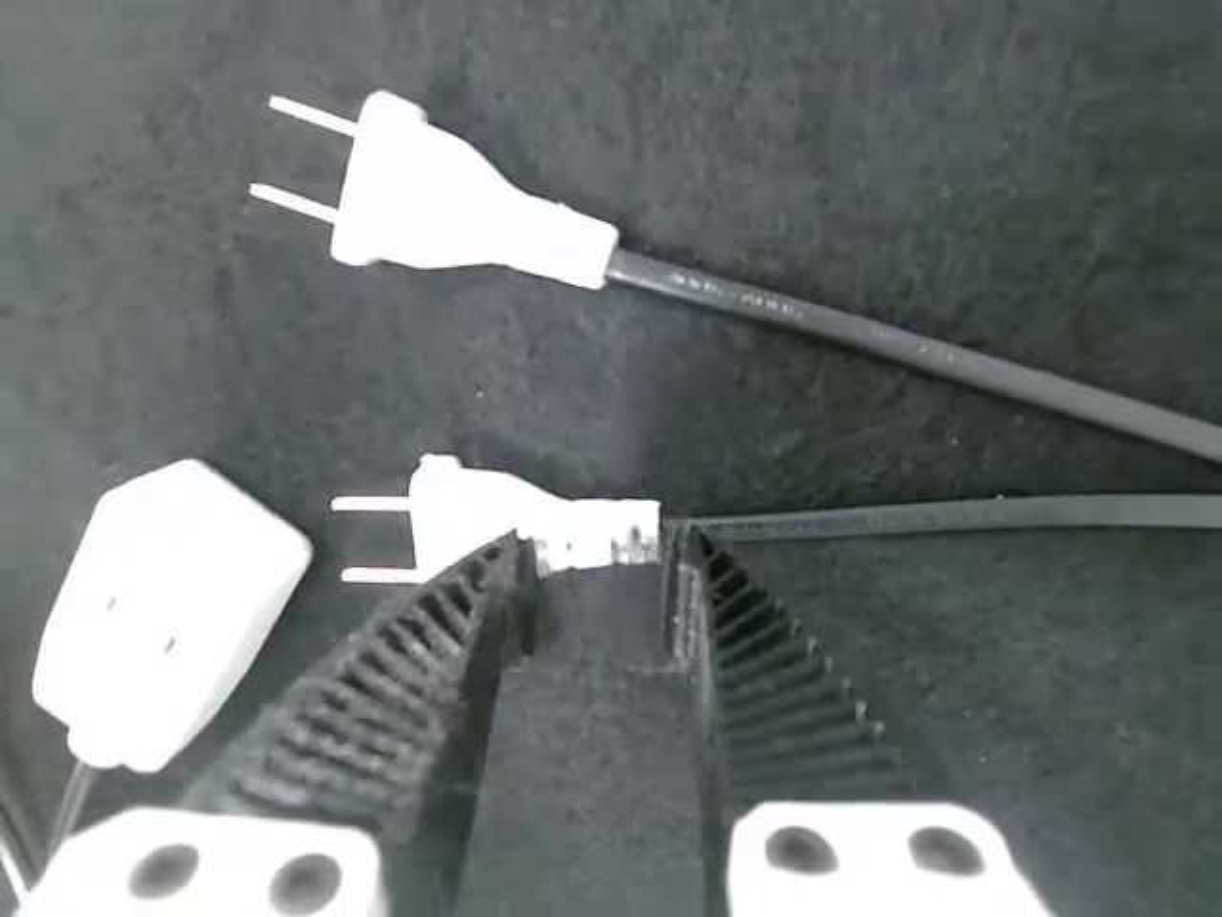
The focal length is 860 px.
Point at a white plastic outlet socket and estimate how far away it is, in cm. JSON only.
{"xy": [163, 602], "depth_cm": 14.4}
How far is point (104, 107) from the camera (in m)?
0.144
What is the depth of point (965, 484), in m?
0.129
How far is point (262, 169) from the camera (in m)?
0.141
